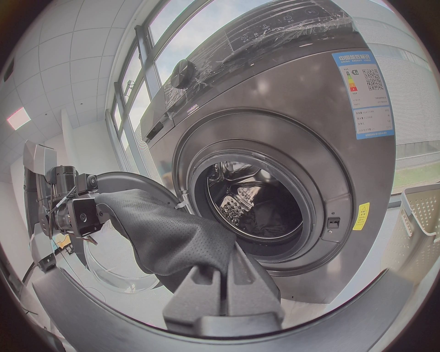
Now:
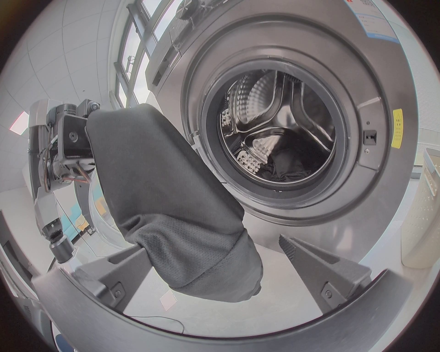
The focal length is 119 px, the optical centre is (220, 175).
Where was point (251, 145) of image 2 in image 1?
[236, 191]
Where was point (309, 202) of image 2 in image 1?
[281, 260]
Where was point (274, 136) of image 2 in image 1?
[257, 187]
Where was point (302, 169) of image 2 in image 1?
[280, 223]
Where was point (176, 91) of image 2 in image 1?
[169, 153]
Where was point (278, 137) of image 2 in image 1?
[261, 188]
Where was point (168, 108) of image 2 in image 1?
[160, 163]
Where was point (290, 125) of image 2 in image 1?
[272, 180]
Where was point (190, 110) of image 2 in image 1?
[181, 173]
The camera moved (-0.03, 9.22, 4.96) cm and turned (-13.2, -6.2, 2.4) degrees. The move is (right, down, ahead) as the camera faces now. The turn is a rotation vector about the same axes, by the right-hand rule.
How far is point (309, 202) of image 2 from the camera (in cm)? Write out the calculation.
Match in image 1: (281, 260)
Lens distortion: too large to triangulate
Estimated depth ≈ 22.1 cm
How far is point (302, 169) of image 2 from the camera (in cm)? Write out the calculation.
Match in image 1: (280, 223)
Lens distortion: too large to triangulate
Estimated depth ≈ 33.8 cm
